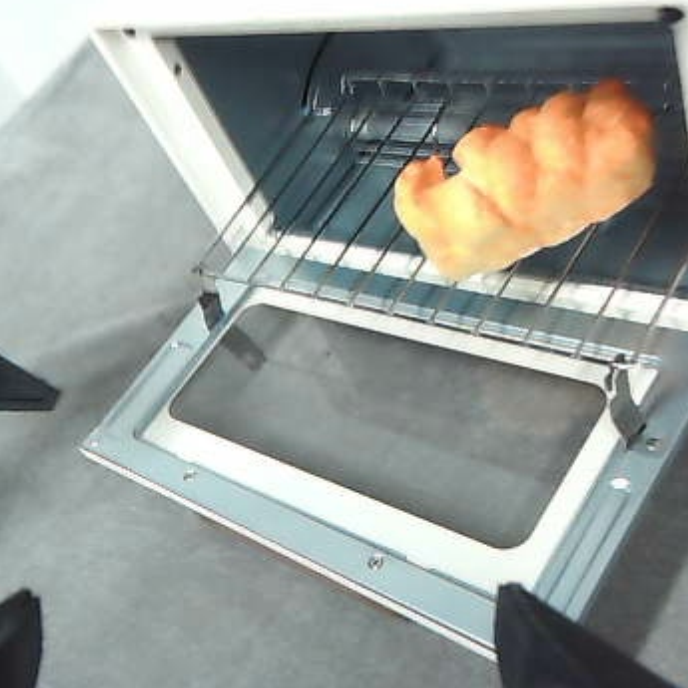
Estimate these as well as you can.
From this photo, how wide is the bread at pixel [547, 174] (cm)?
~5.2 centimetres

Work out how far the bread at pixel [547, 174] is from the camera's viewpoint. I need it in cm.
~36.6 centimetres

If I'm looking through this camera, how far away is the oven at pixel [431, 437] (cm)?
~46.0 centimetres

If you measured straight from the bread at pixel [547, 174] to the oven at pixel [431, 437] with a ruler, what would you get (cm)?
~14.9 centimetres

